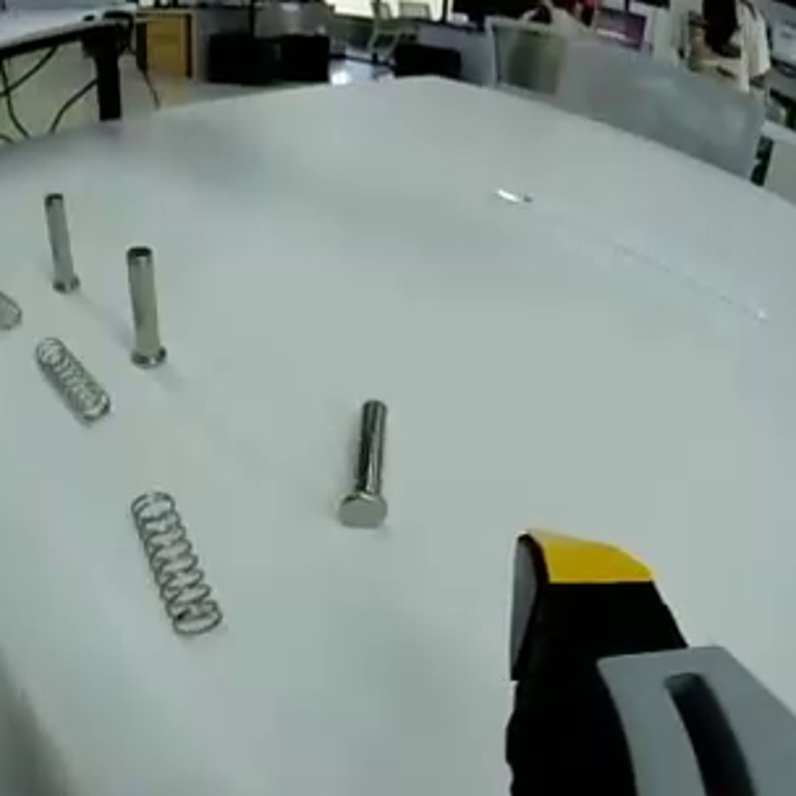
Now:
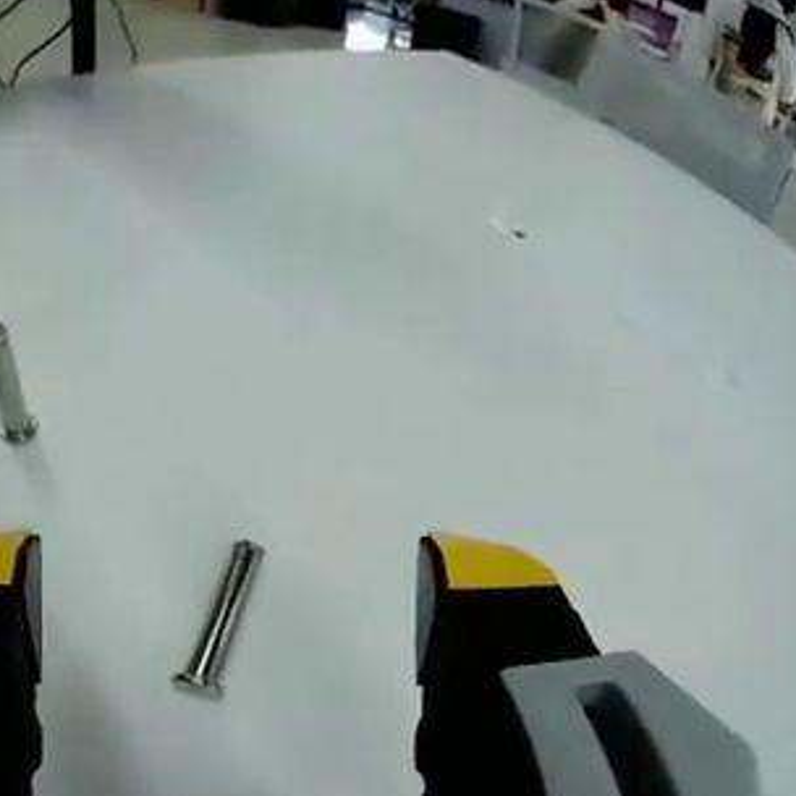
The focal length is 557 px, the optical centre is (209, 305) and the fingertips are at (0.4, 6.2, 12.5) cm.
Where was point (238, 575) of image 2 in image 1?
[372, 423]
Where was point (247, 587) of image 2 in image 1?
[381, 431]
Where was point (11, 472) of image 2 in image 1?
[149, 387]
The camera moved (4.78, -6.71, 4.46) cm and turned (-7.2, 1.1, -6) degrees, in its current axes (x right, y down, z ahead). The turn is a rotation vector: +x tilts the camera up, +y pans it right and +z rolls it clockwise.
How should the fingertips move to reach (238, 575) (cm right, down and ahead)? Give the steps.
In image 1: (372, 423)
Lens distortion: too large to triangulate
Estimated depth ≈ 17.9 cm
Right of the camera ≈ 1.0 cm
Down from the camera ≈ 9.5 cm
Offset = (right, down, depth) − fingertips = (1.0, 9.5, 17.9) − (0.4, 6.2, 12.5) = (0.6, 3.3, 5.4) cm
Between the fingers? no
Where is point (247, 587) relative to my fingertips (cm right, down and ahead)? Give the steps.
In image 1: (381, 431)
Lens distortion: too large to triangulate
Estimated depth ≈ 17.6 cm
Right of the camera ≈ 1.3 cm
Down from the camera ≈ 9.9 cm
Offset = (right, down, depth) − fingertips = (1.3, 9.9, 17.6) − (0.4, 6.2, 12.5) = (0.9, 3.7, 5.1) cm
Between the fingers? no
